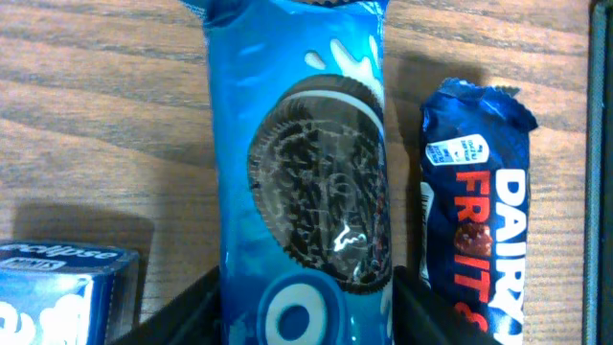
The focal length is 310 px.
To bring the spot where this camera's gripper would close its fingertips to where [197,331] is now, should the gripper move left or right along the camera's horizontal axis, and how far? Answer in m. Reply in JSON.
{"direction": "left", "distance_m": 0.025}

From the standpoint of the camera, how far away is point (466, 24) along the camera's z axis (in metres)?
0.108

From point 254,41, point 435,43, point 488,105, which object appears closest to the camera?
point 254,41

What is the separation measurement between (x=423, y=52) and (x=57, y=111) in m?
0.120

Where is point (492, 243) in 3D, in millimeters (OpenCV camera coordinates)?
(46, 18, 78)

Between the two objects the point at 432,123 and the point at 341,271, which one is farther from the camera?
the point at 432,123

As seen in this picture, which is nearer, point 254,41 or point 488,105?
point 254,41

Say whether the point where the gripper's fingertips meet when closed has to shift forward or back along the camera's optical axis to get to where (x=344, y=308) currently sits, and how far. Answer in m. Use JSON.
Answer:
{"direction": "back", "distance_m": 0.034}

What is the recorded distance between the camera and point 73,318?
0.074m

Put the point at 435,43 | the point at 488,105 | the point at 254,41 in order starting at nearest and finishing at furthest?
the point at 254,41 → the point at 488,105 → the point at 435,43

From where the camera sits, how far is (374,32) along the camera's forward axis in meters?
0.065

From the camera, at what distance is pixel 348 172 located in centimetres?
6.1

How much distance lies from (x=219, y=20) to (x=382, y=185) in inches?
1.90

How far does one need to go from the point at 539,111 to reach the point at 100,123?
0.490 feet

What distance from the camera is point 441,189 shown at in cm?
8.9

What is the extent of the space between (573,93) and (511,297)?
0.083 m

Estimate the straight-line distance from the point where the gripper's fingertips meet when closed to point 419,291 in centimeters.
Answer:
3.4

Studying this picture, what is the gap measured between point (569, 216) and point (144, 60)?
15.7cm

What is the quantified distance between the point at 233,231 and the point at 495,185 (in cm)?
6.5

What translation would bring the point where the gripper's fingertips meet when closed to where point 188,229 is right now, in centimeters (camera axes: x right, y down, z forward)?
(-3.8, -1.5, 0.4)

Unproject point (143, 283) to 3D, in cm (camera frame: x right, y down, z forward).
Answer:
(-5.3, 3.5, 9.8)

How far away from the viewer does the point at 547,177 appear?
0.112 meters

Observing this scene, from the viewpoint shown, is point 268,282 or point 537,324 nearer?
point 268,282

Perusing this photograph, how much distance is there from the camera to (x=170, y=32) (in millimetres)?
98

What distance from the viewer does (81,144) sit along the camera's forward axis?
0.316 ft

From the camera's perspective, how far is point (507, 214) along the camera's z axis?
0.078 m

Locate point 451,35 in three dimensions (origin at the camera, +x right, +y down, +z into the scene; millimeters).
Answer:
(50, -47, 107)
